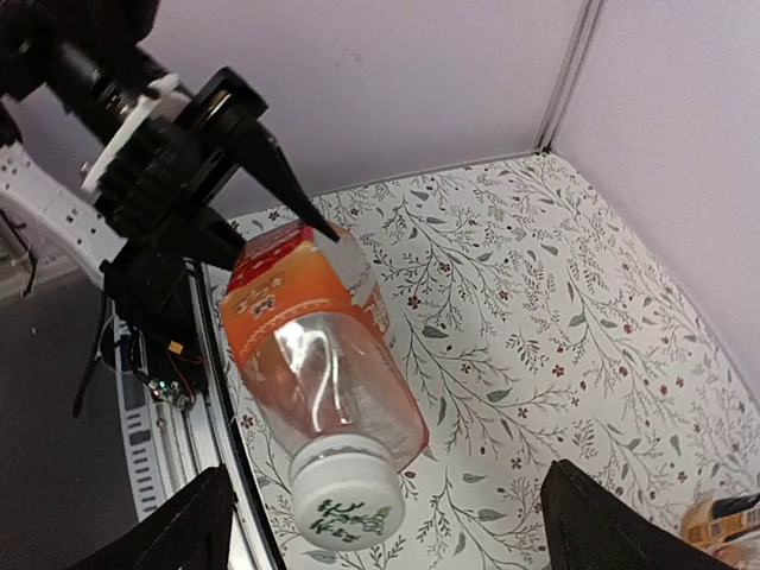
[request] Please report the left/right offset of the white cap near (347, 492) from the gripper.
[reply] Left 1.0 cm
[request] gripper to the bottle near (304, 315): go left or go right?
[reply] Left
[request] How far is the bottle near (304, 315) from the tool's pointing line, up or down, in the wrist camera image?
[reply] Up 2.3 cm
